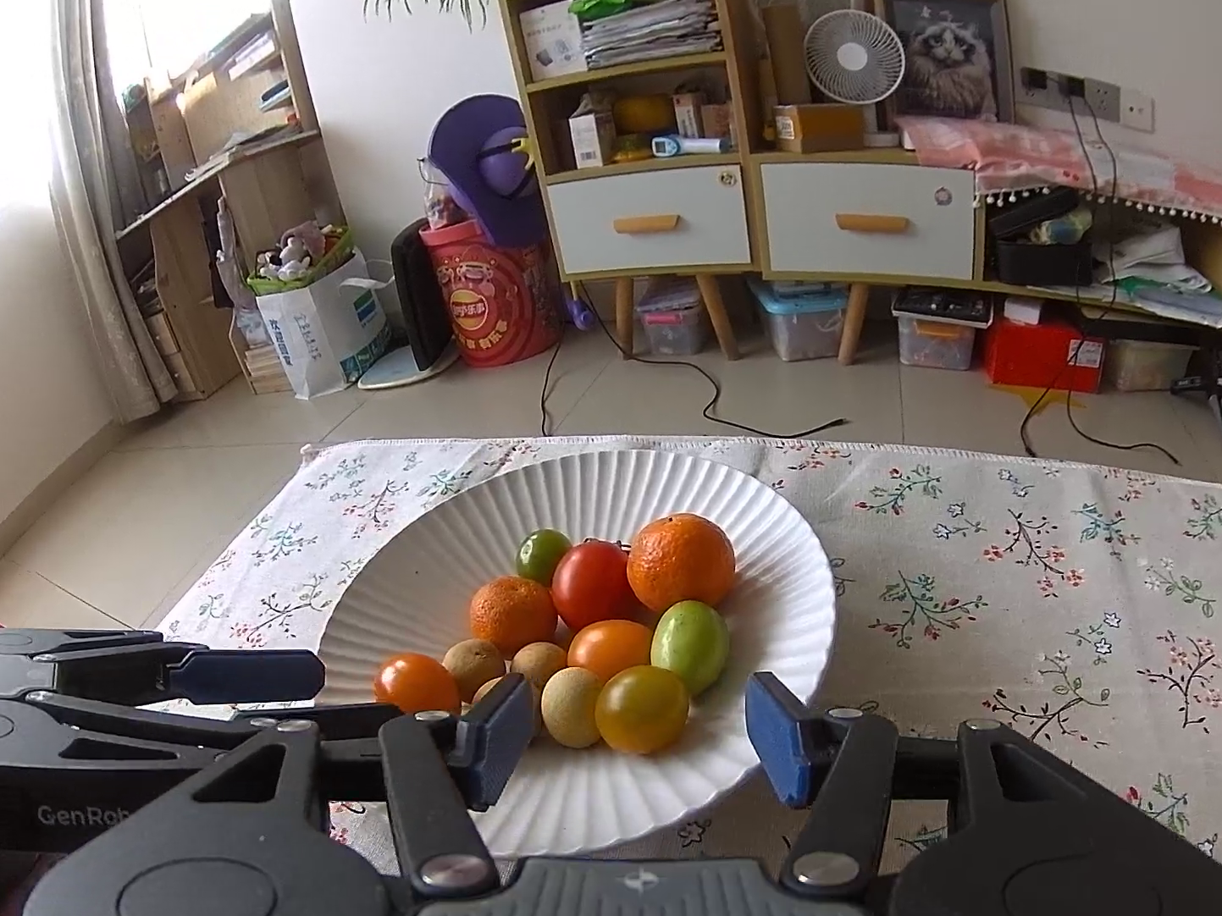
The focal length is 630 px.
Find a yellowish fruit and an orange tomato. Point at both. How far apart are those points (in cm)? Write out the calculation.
Yellowish fruit: pixel (570, 692), depth ≈ 20.8 cm
Orange tomato: pixel (411, 681), depth ≈ 20.7 cm
Gap in the image plane ≈ 5.6 cm
Depth gap = 20.8 - 20.7 = 0.1 cm
Total distance = √(gap in the image plane² + depth gap²) = √(5.6² + 0.1²) = 5.6 cm
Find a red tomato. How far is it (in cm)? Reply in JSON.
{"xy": [589, 589], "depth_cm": 25.0}
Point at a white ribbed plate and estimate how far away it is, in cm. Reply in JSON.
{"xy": [566, 802], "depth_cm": 18.3}
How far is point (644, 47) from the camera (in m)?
0.793
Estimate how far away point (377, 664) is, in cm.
24.4
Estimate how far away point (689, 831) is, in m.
0.199
